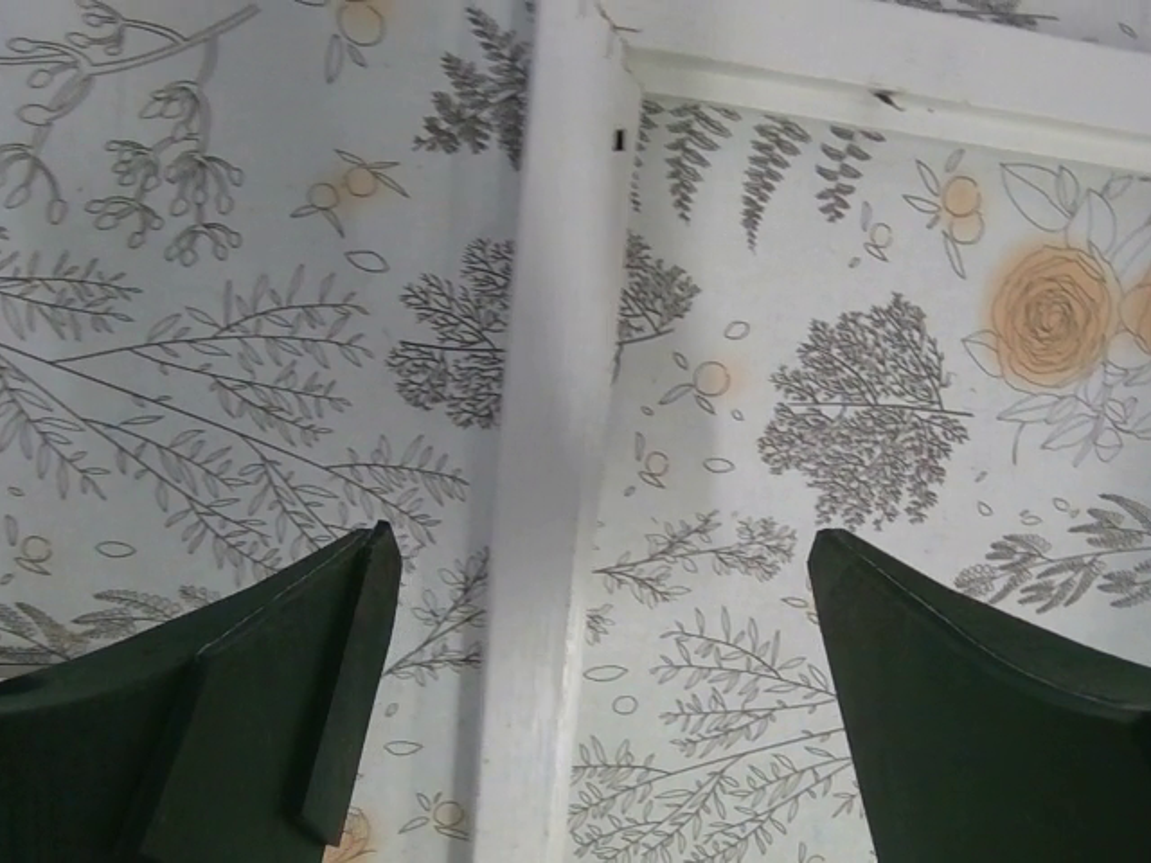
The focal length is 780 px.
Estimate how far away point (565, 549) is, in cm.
19.8
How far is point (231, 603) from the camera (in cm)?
10.1
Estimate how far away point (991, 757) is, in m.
0.079
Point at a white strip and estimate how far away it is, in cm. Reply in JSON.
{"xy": [576, 175], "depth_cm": 17.2}
